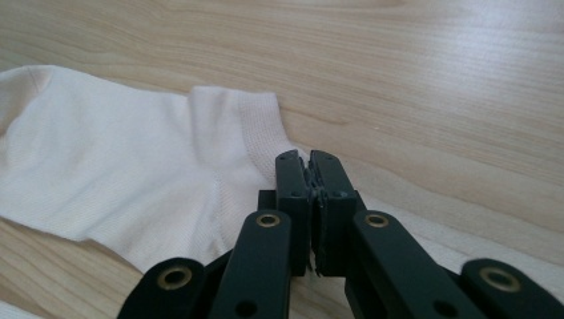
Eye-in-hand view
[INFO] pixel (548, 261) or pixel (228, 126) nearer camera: pixel (548, 261)
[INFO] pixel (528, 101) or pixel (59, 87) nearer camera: pixel (528, 101)
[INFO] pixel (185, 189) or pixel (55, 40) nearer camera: pixel (185, 189)
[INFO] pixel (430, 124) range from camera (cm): 12.6
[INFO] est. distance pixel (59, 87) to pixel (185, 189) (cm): 11.1
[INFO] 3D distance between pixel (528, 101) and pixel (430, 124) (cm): 4.4
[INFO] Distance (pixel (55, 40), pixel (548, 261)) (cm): 28.4
